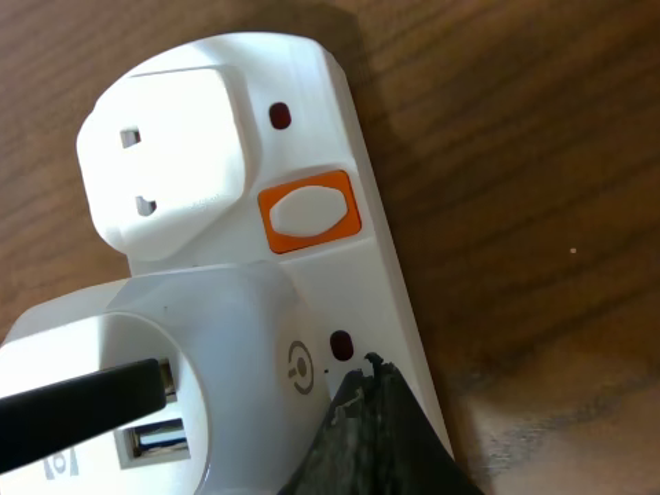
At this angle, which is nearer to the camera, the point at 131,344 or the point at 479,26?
the point at 131,344

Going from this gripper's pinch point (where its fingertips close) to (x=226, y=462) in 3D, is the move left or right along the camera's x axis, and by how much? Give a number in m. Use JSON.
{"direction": "left", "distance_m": 0.021}

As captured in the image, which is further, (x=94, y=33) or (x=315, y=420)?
(x=94, y=33)

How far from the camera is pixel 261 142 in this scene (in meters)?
0.104

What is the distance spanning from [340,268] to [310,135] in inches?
1.25

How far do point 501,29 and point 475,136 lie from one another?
2.7 centimetres

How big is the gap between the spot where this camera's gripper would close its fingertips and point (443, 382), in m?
0.032

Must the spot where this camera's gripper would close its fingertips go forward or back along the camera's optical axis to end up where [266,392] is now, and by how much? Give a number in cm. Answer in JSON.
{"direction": "back", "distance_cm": 2.1}

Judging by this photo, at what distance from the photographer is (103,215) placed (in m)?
0.116

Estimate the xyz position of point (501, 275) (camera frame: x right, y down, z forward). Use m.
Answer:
(0.043, 0.007, 0.109)

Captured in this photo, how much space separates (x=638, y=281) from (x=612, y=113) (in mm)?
39

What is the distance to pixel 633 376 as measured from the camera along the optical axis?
99 mm

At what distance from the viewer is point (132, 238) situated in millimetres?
114

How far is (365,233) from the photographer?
0.103 metres

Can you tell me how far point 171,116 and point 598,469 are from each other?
0.433 ft

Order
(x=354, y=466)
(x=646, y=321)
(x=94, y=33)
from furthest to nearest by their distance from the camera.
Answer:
1. (x=94, y=33)
2. (x=646, y=321)
3. (x=354, y=466)

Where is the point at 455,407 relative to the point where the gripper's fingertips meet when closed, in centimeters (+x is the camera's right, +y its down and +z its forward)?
(2.8, 0.7, 1.9)

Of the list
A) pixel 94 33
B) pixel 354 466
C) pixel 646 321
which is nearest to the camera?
pixel 354 466

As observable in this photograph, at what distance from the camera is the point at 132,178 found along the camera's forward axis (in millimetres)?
113

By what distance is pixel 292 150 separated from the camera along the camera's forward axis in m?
0.104

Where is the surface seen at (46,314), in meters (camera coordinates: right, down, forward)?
(-0.056, 0.013, 0.092)

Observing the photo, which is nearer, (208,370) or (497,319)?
(208,370)

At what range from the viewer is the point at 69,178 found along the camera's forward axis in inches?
6.26

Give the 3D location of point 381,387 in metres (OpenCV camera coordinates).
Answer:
(0.010, 0.026, 0.084)

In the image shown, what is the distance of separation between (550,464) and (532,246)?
0.053 meters

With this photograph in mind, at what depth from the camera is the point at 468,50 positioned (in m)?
0.111
